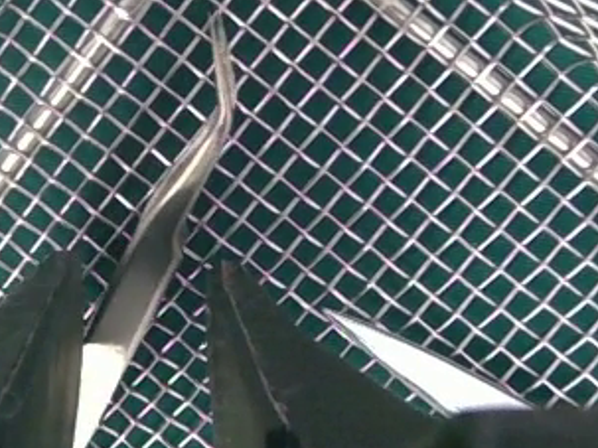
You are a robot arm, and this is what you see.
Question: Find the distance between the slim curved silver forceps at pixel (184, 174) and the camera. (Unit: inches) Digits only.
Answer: 5.7

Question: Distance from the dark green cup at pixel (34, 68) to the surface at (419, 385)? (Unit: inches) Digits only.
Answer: not found

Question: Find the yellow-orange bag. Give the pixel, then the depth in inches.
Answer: not visible

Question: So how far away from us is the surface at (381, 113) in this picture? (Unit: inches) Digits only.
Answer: 5.7

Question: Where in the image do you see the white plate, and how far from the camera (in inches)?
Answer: no white plate in this image

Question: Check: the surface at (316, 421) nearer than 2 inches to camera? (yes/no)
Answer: no

